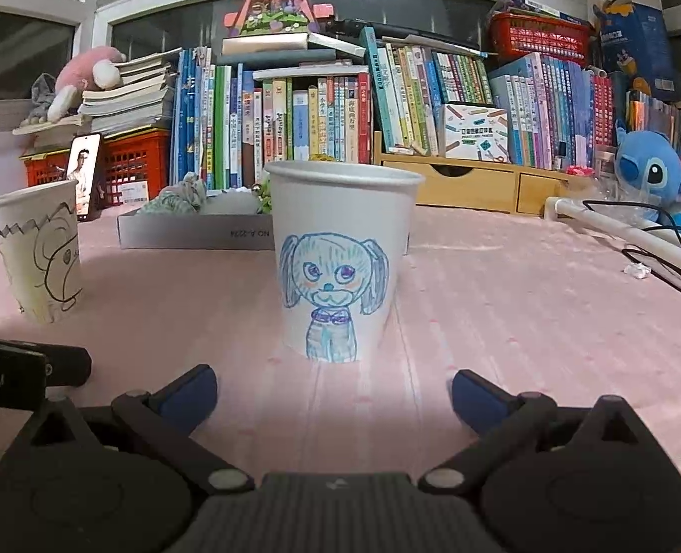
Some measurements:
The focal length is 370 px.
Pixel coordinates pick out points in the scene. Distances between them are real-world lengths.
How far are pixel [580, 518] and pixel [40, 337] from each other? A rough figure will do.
261 millimetres
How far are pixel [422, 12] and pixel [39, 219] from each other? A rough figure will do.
898 millimetres
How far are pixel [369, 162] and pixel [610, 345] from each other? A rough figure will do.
489 millimetres
